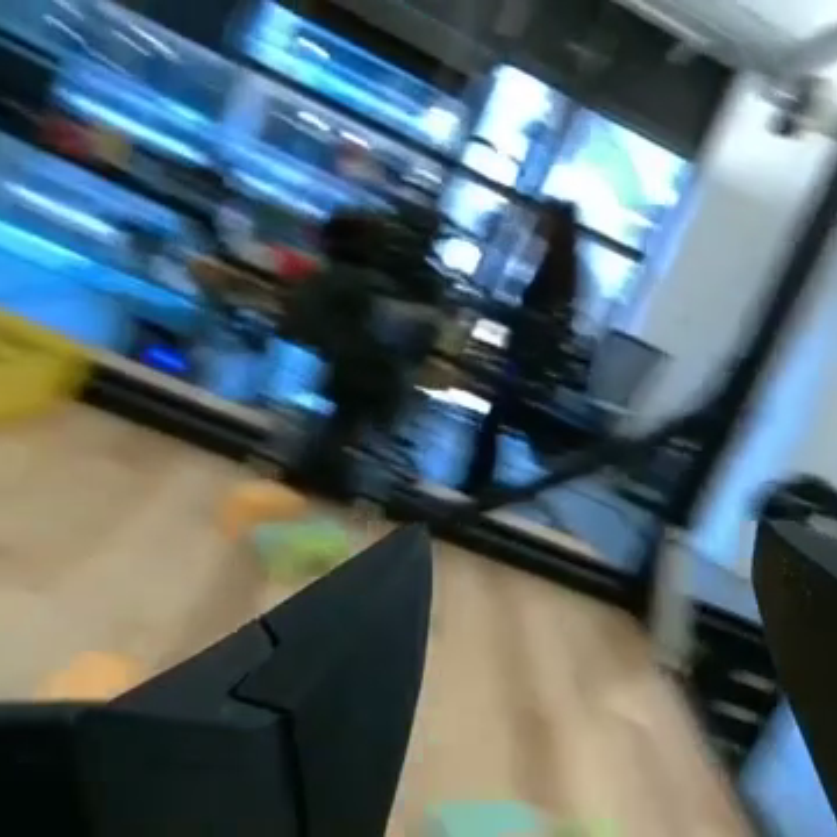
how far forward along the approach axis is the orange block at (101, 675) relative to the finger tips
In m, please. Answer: 0.184
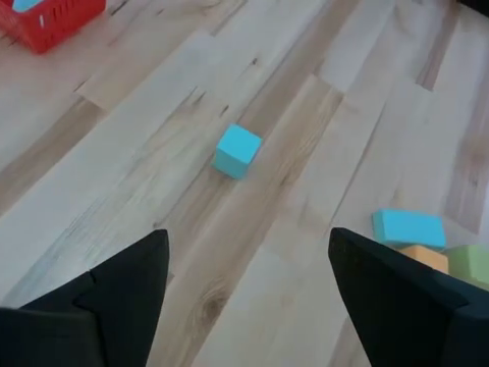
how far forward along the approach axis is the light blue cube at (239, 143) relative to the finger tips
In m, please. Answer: 0.173
